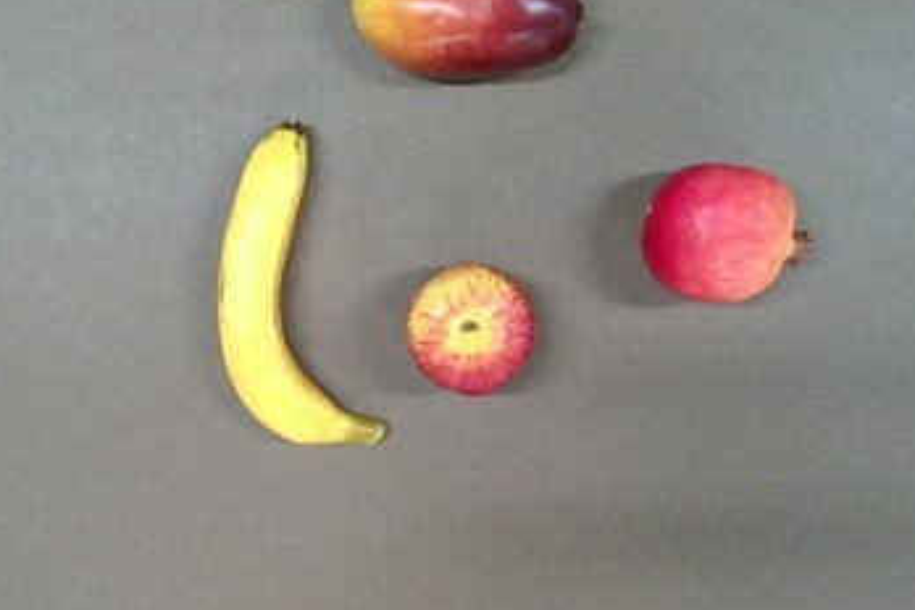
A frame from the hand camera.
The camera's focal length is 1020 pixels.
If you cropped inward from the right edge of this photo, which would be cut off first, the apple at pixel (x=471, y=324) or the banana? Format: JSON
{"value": "the apple"}
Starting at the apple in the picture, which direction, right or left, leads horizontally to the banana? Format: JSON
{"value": "left"}
